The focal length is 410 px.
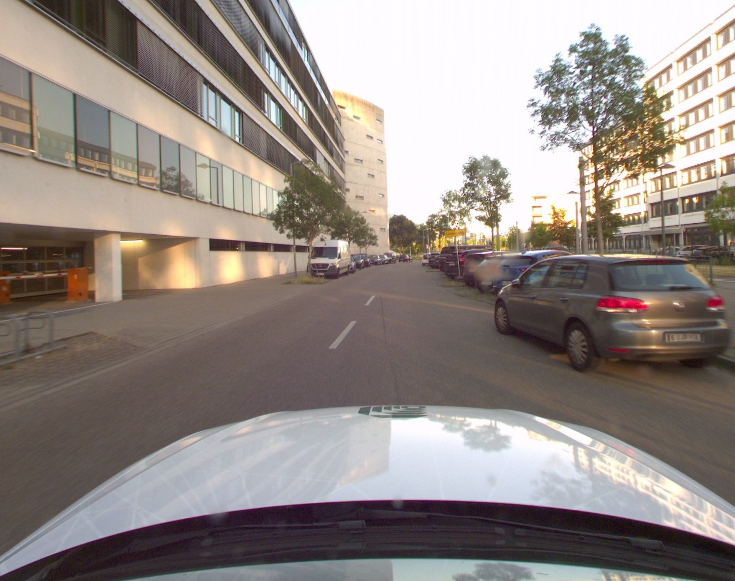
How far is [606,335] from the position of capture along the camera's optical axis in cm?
470

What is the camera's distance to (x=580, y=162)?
445 inches

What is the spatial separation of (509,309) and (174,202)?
1504 cm

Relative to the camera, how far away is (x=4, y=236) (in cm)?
1425

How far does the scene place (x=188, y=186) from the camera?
59.8 ft

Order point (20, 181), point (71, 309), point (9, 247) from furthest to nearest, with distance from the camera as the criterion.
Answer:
point (9, 247) → point (71, 309) → point (20, 181)

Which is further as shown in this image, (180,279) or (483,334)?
(180,279)

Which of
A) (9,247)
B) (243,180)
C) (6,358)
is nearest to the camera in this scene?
(6,358)

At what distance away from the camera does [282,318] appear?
10472mm

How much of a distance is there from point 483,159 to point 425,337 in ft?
53.6

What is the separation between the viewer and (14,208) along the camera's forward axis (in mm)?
10354

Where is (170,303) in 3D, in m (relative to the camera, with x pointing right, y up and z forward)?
(-6.21, -0.36, 13.51)

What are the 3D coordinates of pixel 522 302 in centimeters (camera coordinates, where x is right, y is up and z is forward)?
(258, -19, 680)

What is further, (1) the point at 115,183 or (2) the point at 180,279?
(2) the point at 180,279

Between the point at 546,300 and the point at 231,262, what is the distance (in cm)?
1962

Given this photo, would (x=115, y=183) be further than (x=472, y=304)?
Yes

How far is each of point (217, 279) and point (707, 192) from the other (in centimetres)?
4951

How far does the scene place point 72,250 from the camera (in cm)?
1936

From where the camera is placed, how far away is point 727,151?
3791cm

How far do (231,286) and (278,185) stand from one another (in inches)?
506

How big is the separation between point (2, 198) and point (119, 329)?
4777 millimetres

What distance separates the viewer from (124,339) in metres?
7.90

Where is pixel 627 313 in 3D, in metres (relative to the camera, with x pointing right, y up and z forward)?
(3.01, -0.26, 4.67)
